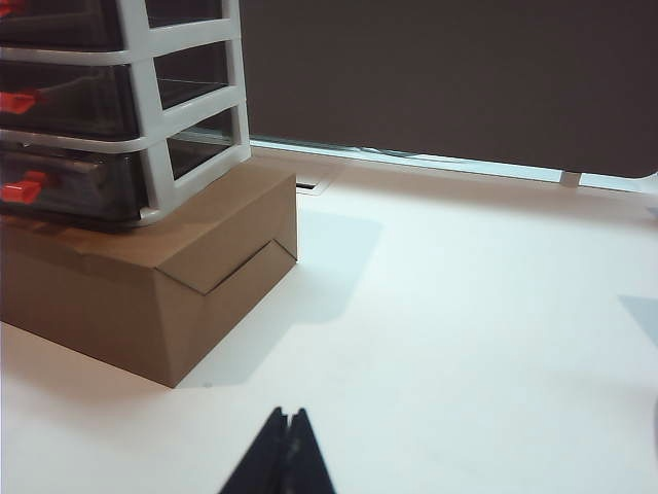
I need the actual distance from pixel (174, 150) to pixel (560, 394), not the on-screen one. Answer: 32.3 centimetres
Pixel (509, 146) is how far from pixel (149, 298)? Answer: 50.1 centimetres
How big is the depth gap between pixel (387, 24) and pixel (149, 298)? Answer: 31.3 centimetres
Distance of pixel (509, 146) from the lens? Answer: 61.0 centimetres
